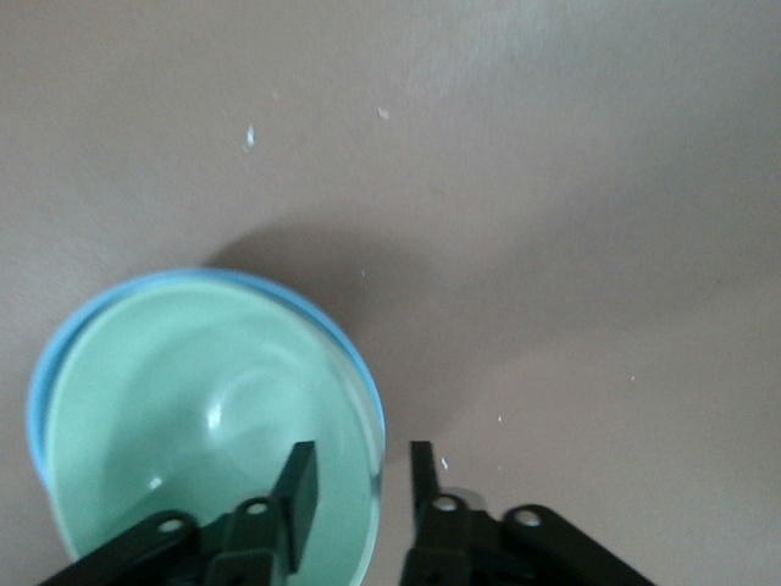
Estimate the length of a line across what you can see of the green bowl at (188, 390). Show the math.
Real size ≈ 12.2 cm
Edge pixels: (51, 402), (384, 443)
Size in pixels = sqrt((384 - 51)^2 + (443 - 402)^2) = 336 px
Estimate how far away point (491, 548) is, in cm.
10.7
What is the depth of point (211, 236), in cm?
21.0
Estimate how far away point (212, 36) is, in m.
0.189
